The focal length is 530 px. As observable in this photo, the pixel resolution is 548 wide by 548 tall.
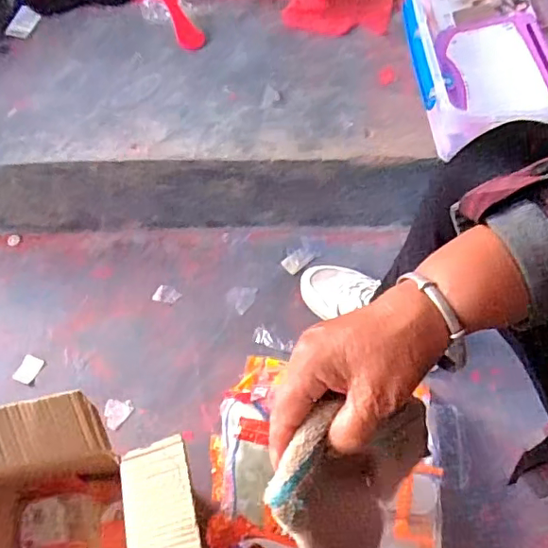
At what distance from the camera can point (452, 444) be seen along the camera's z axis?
743mm

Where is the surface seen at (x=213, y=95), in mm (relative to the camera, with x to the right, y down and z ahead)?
(-97, -287, 857)

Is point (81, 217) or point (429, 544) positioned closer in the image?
point (429, 544)

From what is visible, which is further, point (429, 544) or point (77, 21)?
point (77, 21)

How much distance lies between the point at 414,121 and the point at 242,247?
0.351 meters

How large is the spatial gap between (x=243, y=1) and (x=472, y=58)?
42.5 cm

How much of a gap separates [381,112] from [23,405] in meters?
0.622

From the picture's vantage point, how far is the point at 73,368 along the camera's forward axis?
2.733 ft

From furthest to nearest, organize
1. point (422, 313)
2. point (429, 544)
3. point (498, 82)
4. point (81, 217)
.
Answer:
point (81, 217)
point (498, 82)
point (429, 544)
point (422, 313)

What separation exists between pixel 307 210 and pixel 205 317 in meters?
0.246

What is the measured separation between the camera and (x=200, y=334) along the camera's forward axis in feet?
2.799

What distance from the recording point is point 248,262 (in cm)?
91.6

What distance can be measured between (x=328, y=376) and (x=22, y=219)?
2.764 ft

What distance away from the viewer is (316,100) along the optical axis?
82.9cm

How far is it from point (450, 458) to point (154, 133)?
0.654m

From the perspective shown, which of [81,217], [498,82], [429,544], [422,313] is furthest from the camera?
[81,217]

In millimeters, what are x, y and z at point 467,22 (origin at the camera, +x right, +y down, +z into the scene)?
(291, -378, 786)

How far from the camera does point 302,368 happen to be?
296mm

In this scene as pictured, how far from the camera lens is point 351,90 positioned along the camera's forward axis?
83.7 cm

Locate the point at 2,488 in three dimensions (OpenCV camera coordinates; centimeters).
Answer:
(-29.2, 23.1, 58.3)

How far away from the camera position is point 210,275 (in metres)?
0.907

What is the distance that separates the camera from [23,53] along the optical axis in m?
0.973

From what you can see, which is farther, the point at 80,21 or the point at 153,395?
the point at 80,21
